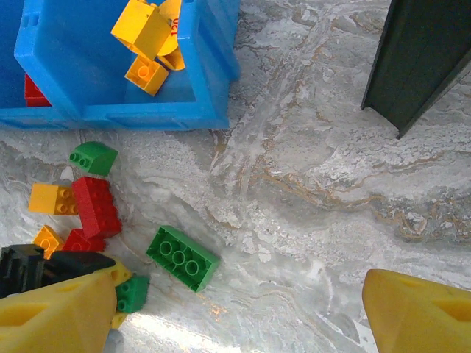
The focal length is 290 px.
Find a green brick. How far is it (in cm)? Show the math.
Pixel: (182, 257)
Opposite edges: (154, 238), (210, 277)
Span in pixels = sqrt((210 - 154)**2 + (277 - 238)**2) = 68 px
Real span ~ 6.6 cm
Distance = focal length * real span / span in pixels = 290 * 6.6 / 68 = 28.1 cm
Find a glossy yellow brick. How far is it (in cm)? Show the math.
Pixel: (49, 198)
Opposite edges: (52, 214), (56, 185)
Span in pixels = sqrt((56 - 52)**2 + (214 - 185)**2) = 29 px
Real span ~ 3.1 cm
Distance = focal length * real span / span in pixels = 290 * 3.1 / 29 = 31.0 cm
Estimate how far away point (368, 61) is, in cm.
26.0
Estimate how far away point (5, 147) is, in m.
0.386
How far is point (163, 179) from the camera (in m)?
0.306
